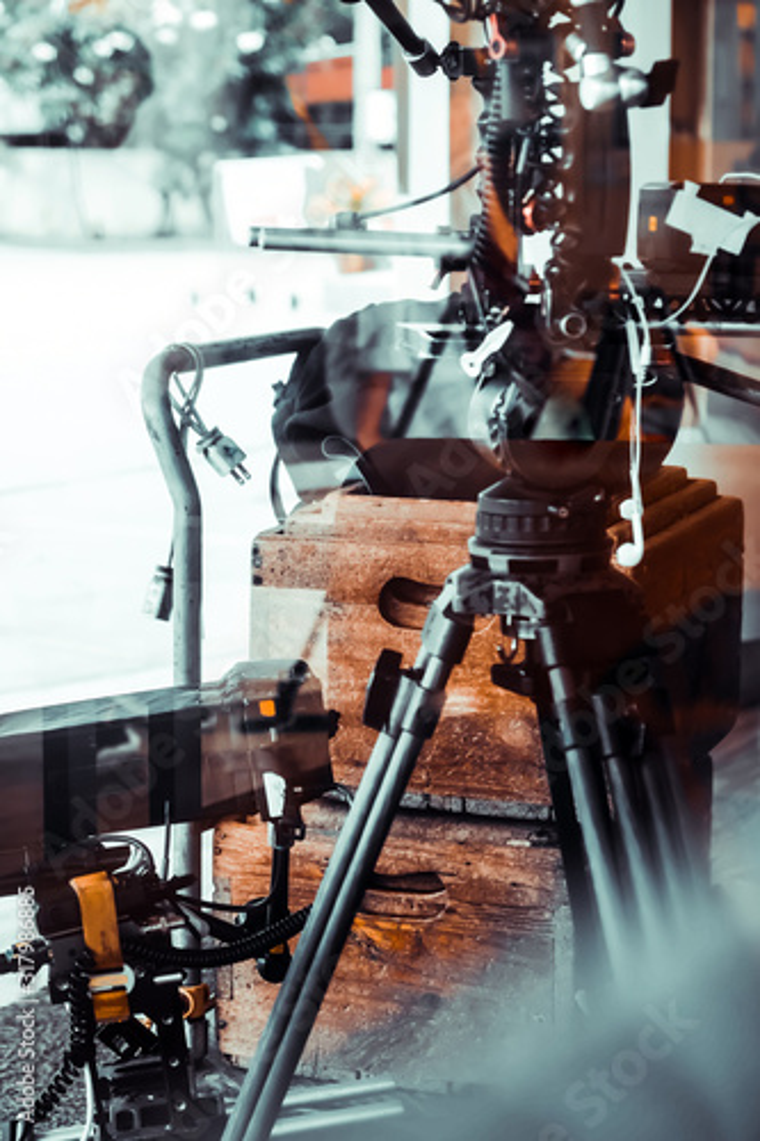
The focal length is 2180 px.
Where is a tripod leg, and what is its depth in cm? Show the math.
Position in the image: (585, 799)
Endpoints: (548, 626), (621, 968)
Apparent size = √((621 - 548)² + (968 - 626)²) = 350 px
Actual size ≈ 29.8 cm
Depth = focal length · actual size / apparent size = 2180 · 29.8 / 350 = 185.6 cm
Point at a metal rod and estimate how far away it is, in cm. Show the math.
Position in the image: (190, 535)
Endpoints: (197, 1055), (211, 343)
Apparent size = √((211 - 197)² + (1055 - 343)²) = 712 px
Actual size ≈ 77.6 cm
Depth = focal length · actual size / apparent size = 2180 · 77.6 / 712 = 237.6 cm
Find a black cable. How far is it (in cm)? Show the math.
Position in the image: (217, 952)
Endpoints: (128, 957), (302, 929)
Apparent size = √((302 - 128)² + (957 - 929)²) = 176 px
Actual size ≈ 16.4 cm
Depth = focal length · actual size / apparent size = 2180 · 16.4 / 176 = 203.1 cm
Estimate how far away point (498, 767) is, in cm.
225.9
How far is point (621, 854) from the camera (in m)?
1.916
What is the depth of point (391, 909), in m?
2.313
